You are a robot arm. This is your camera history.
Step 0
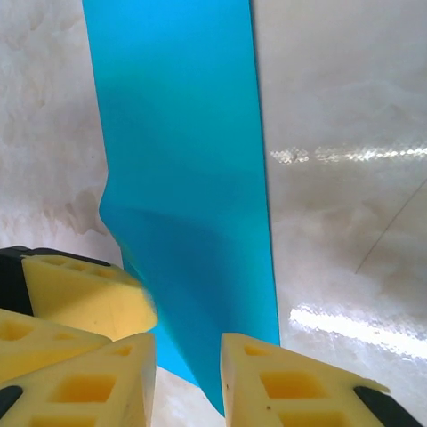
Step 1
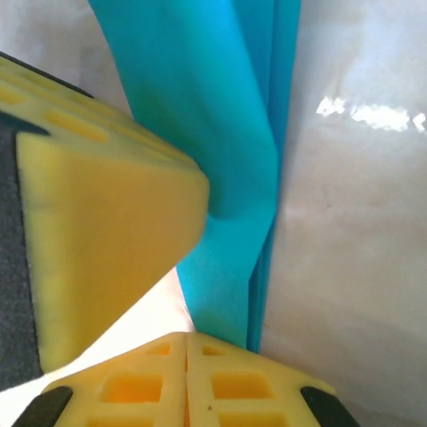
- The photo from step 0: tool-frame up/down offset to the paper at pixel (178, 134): up by 4.0 cm
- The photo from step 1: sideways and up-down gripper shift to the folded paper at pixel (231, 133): right by 0.8 cm, up by 5.7 cm
